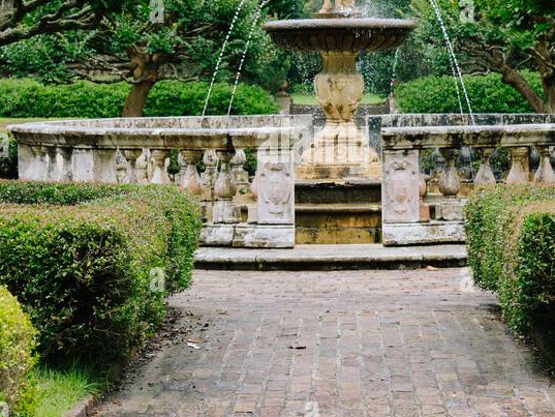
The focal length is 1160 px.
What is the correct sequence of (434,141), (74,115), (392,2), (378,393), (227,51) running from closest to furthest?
(378,393), (434,141), (227,51), (74,115), (392,2)

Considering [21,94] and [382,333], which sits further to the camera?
[21,94]

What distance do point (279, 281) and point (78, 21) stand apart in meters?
3.27

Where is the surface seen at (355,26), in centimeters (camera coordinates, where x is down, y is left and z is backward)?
(-256, -109, -1630)

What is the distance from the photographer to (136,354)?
8.50m

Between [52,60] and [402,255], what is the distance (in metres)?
12.0

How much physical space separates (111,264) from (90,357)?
2.34ft

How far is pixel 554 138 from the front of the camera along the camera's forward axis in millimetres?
13274

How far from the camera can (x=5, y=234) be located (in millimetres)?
7477

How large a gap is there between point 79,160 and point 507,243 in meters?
7.12

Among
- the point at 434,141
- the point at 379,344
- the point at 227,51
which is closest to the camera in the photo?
the point at 379,344

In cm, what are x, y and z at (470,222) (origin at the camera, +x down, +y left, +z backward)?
(13, -171, -1022)

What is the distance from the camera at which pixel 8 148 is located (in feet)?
59.6

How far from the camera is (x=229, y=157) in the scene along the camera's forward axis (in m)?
13.5

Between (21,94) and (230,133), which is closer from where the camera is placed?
(230,133)

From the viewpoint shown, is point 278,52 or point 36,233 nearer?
point 36,233

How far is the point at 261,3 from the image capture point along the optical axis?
1160 inches

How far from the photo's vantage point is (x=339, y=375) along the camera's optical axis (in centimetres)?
777

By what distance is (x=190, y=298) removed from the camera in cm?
1096

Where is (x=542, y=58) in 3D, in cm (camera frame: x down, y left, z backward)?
(-269, -475, -2072)

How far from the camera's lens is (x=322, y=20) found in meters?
16.5

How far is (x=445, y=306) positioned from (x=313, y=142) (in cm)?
726

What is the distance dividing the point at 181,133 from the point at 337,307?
3871 millimetres
